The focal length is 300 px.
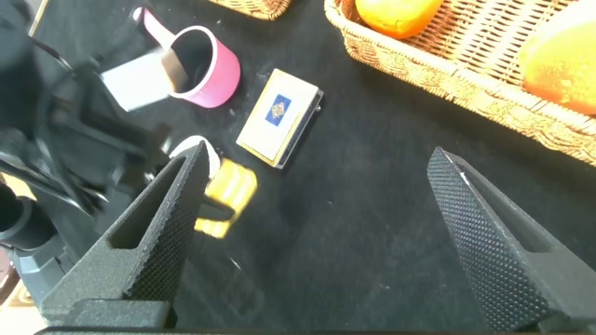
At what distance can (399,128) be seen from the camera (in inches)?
11.69

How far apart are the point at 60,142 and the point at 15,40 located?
0.217ft

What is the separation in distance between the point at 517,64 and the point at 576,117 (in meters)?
0.097

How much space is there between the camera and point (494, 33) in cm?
27.0

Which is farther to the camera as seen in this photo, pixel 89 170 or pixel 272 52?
pixel 272 52

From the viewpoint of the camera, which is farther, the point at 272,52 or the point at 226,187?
the point at 272,52

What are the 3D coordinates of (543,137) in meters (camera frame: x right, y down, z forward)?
(0.191, -0.026, 0.231)

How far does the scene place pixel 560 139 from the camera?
218mm

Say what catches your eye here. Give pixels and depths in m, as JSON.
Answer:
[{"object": "pink saucepan", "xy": [200, 65], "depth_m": 0.414}]

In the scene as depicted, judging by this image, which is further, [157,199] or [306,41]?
[306,41]

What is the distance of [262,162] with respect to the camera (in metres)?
0.358

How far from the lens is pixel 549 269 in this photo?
0.221 feet

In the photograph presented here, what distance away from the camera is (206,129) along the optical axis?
39.9 centimetres

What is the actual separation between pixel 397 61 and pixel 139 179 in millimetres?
234

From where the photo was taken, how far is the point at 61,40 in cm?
57.7

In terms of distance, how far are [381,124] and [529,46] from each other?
12.9cm

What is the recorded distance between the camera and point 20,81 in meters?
0.172

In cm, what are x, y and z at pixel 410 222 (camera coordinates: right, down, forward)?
(10.6, 4.8, 28.1)
